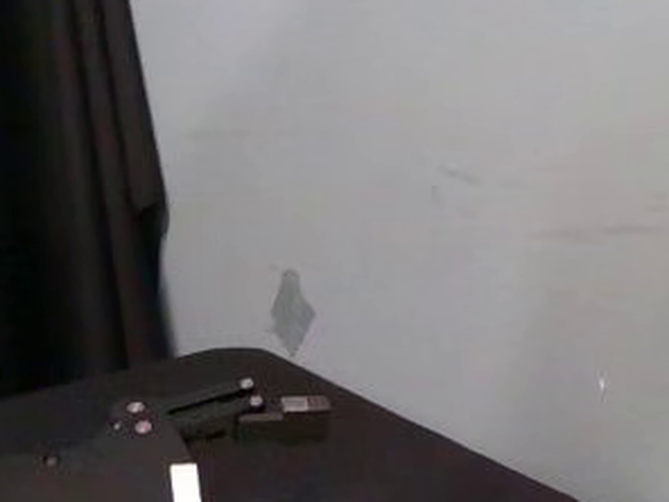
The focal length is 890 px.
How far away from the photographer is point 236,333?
32.77 inches

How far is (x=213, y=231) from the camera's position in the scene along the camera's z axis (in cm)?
83.7

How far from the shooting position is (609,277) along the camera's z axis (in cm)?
46.6

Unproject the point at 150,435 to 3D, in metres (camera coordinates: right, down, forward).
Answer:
(-0.060, 0.061, 0.299)

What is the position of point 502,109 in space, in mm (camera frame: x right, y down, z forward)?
(98, -82, 516)

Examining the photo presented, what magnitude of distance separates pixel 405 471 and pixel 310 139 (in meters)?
0.263

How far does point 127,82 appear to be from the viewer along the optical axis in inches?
34.64

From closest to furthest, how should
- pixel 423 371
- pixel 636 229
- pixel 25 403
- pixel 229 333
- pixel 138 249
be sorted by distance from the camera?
pixel 636 229, pixel 423 371, pixel 25 403, pixel 229 333, pixel 138 249

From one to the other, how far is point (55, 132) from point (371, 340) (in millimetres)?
392

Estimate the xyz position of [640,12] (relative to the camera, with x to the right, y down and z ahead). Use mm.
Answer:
(150, -117, 431)

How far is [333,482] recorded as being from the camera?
544 mm

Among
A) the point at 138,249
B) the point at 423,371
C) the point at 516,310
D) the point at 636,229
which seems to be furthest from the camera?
the point at 138,249

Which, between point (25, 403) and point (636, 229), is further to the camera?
point (25, 403)

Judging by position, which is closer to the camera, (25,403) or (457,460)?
(457,460)

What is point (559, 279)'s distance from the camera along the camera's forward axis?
496 mm

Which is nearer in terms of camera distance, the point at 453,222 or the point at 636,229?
the point at 636,229

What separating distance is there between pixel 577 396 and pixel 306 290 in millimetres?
281

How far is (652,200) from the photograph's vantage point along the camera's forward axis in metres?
0.437

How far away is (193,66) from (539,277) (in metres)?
0.427

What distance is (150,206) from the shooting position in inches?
35.58

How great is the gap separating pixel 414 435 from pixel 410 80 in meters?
0.235

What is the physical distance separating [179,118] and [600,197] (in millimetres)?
489

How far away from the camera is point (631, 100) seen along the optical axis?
44.1cm
